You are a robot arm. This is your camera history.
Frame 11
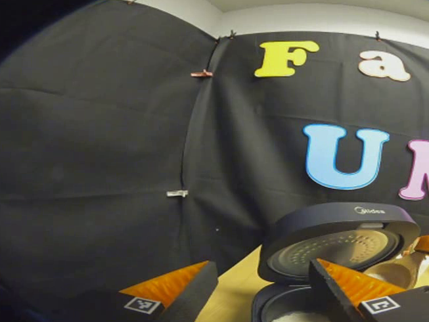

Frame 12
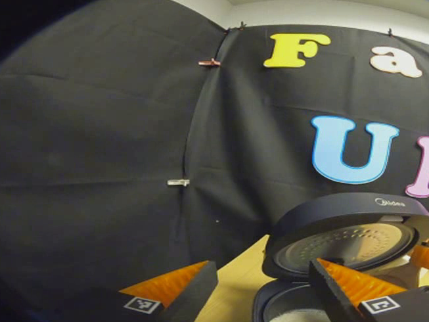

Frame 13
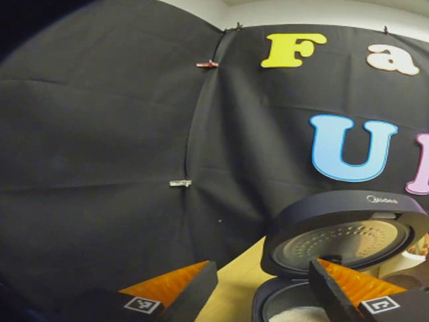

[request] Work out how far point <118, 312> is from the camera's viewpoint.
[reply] 2.4 in
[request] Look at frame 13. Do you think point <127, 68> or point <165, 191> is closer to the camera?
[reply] Point <127, 68>
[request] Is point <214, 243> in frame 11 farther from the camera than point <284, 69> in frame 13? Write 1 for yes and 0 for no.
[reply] 1
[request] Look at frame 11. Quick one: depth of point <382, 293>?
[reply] 2.2 in
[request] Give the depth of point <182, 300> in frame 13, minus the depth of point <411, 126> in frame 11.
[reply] -17.1 in
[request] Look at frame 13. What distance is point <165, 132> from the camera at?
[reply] 35.2 in
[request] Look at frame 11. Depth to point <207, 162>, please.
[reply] 38.8 in
